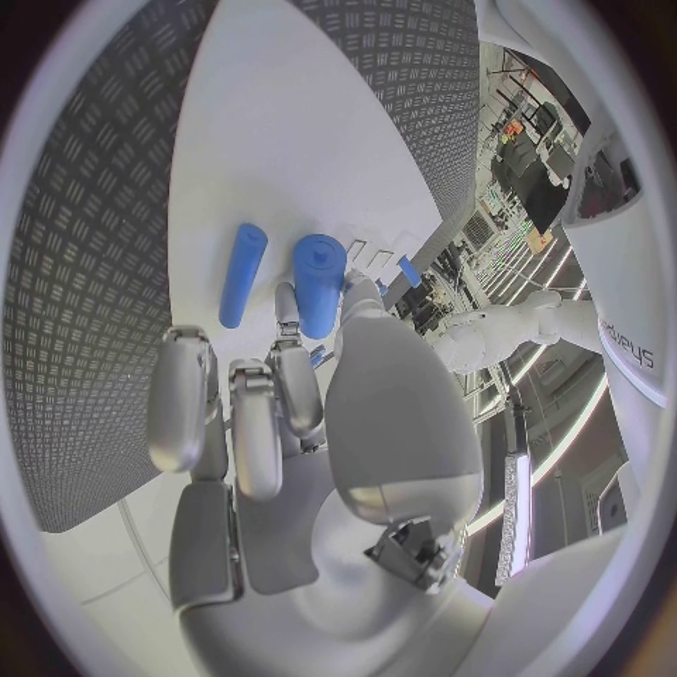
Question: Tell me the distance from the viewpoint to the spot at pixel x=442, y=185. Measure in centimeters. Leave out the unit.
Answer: 19.1

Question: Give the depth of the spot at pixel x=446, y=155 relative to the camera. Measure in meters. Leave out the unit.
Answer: 0.140

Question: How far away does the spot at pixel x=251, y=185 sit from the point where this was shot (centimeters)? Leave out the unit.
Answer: 6.6

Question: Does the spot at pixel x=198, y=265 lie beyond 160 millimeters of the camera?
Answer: No.

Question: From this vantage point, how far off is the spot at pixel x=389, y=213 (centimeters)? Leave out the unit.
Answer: 16.0

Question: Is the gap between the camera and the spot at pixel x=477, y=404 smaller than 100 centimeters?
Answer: No.

